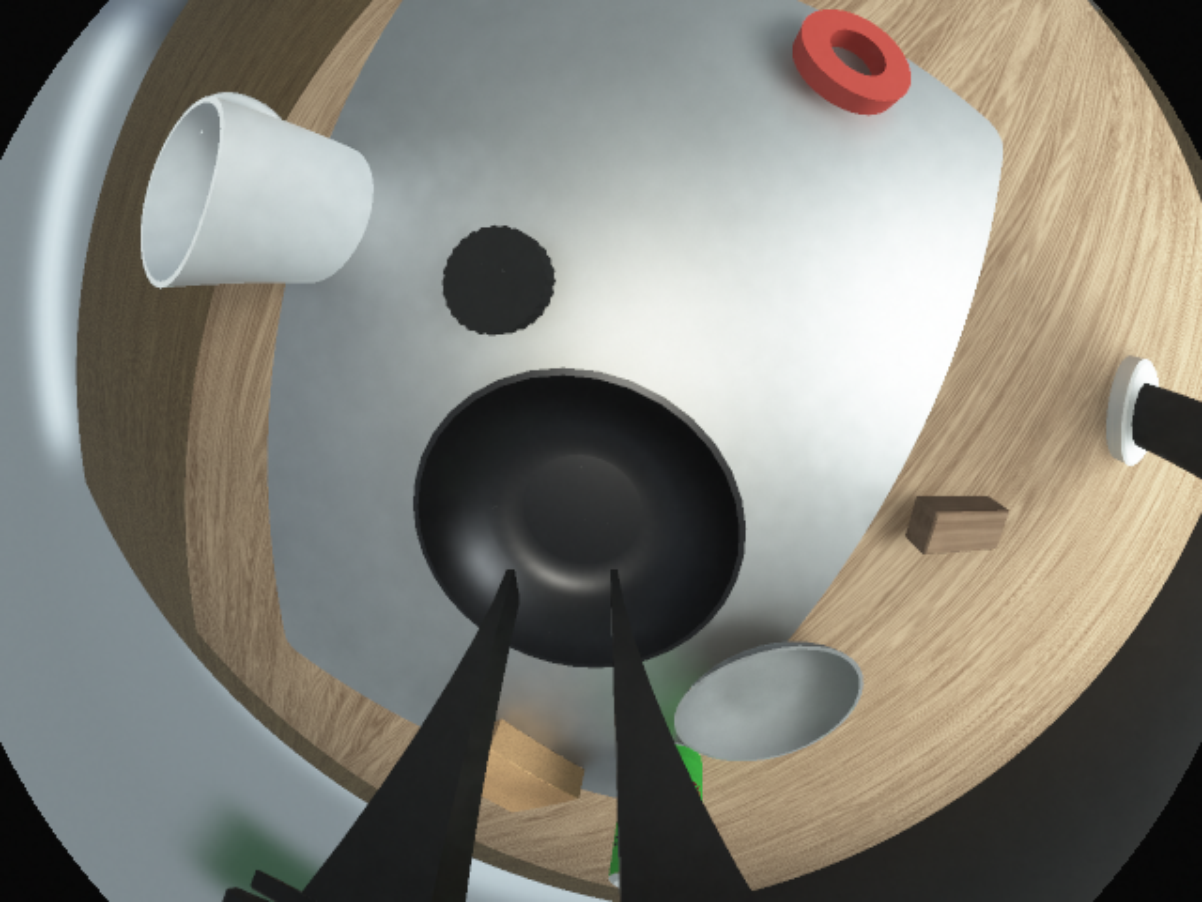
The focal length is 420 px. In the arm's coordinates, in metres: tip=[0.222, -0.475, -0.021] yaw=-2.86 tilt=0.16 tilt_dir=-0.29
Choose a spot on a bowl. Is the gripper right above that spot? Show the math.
Bowl: pixel (579, 513)
Going straight down, the gripper lands at: (591, 506)
Gap right in the image ~ -0.006 m
Gap up in the image ~ -0.004 m
Image right, in the arm's axes = (cos(yaw), sin(yaw)) = (cos(-2.86), sin(-2.86)) = (-0.961, -0.278)
Image up, in the arm's axes = (-sin(yaw), cos(yaw)) = (0.278, -0.961)
Move = gap right * image right + gap up * image up = -0.006 * (-0.961, -0.278) + (-0.004) * (0.278, -0.961) = (0.005, 0.006) m
New position = tip + move = (0.222, -0.475) + (0.005, 0.006) = (0.227, -0.469) m
Length of the move = sqrt(0.005**2 + 0.006**2) = 0.008 m
Lined up (within 0.02 m)? 0.008 < 0.02, so yes
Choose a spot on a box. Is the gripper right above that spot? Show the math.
Box: pixel (526, 773)
Going straight down, the gripper lands at: (591, 506)
Gap right in the image ~ -0.057 m
Gap up in the image ~ -0.241 m
Image right, in the arm's axes = (cos(yaw), sin(yaw)) = (cos(-2.86), sin(-2.86)) = (-0.961, -0.278)
Image up, in the arm's axes = (-sin(yaw), cos(yaw)) = (0.278, -0.961)
Move = gap right * image right + gap up * image up = -0.057 * (-0.961, -0.278) + (-0.241) * (0.278, -0.961) = (-0.012, 0.247) m
New position = tip + move = (0.222, -0.475) + (-0.012, 0.247) = (0.210, -0.228) m
Length of the move = sqrt((-0.012)**2 + 0.247**2) = 0.247 m
Lined up (within 0.02 m)? 0.247 >= 0.02, so no
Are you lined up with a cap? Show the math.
Cap: pixel (498, 280)
Going straight down, the gripper lands at: (591, 506)
Gap right in the image ~ -0.038 m
Gap up in the image ~ 0.115 m
Image right, in the arm's axes = (cos(yaw), sin(yaw)) = (cos(-2.86), sin(-2.86)) = (-0.961, -0.278)
Image up, in the arm's axes = (-sin(yaw), cos(yaw)) = (0.278, -0.961)
Move = gap right * image right + gap up * image up = -0.038 * (-0.961, -0.278) + 0.115 * (0.278, -0.961) = (0.068, -0.100) m
New position = tip + move = (0.222, -0.475) + (0.068, -0.100) = (0.290, -0.575) m
Length of the move = sqrt(0.068**2 + (-0.100)**2) = 0.121 m
Lined up (within 0.02 m)? 0.121 >= 0.02, so no
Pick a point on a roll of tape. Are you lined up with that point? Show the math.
Roll of tape: pixel (840, 77)
Going straight down, the gripper lands at: (591, 506)
Gap right in the image ~ 0.127 m
Gap up in the image ~ 0.226 m
Image right, in the arm's axes = (cos(yaw), sin(yaw)) = (cos(-2.86), sin(-2.86)) = (-0.961, -0.278)
Image up, in the arm's axes = (-sin(yaw), cos(yaw)) = (0.278, -0.961)
Move = gap right * image right + gap up * image up = 0.127 * (-0.961, -0.278) + 0.226 * (0.278, -0.961) = (-0.059, -0.252) m
New position = tip + move = (0.222, -0.475) + (-0.059, -0.252) = (0.163, -0.727) m
Length of the move = sqrt((-0.059)**2 + (-0.252)**2) = 0.259 m
Lined up (within 0.02 m)? 0.259 >= 0.02, so no
